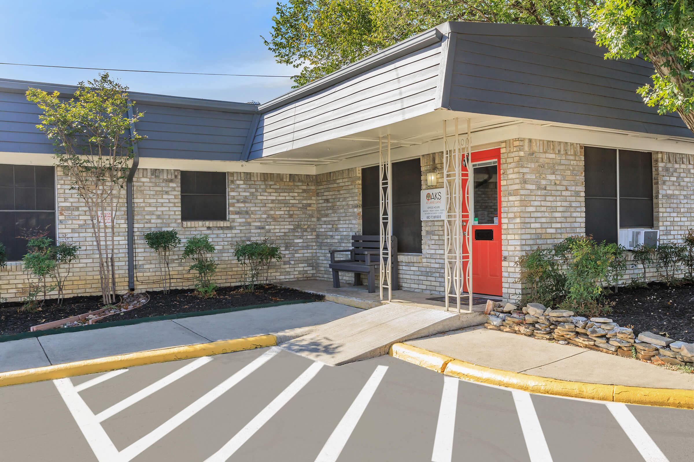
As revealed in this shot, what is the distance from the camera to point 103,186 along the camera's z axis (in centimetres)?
1002

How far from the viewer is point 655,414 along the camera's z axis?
14.9 ft

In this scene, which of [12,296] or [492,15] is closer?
[12,296]

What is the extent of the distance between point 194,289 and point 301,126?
4.64 metres

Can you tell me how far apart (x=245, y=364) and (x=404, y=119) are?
12.8 ft

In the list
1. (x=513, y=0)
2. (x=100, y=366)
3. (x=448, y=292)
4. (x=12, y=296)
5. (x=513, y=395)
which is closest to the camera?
(x=513, y=395)

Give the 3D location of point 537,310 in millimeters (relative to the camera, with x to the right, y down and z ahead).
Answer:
(2683, 1119, 7105)

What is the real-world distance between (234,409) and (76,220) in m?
7.71

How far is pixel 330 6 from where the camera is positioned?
22.2 meters

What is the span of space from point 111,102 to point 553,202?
27.0ft

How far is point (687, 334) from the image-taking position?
6203 mm

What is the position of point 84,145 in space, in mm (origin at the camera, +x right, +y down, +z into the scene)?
(-5166, -1690, 9938)

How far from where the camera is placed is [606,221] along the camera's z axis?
9.33 m

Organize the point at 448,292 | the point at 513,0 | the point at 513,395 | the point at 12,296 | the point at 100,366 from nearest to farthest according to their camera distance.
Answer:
the point at 513,395 < the point at 100,366 < the point at 448,292 < the point at 12,296 < the point at 513,0

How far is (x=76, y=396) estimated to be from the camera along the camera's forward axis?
5.17 m

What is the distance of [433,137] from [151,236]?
6254 mm

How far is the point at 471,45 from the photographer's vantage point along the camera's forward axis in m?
6.69

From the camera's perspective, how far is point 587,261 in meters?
7.25

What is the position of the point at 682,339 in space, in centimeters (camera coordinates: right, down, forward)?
(402, 130, 606)

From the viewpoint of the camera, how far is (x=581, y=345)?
654 centimetres

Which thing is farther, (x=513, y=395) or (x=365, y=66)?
(x=365, y=66)

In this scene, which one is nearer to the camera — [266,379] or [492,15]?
[266,379]

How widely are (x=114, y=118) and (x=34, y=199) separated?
267 cm
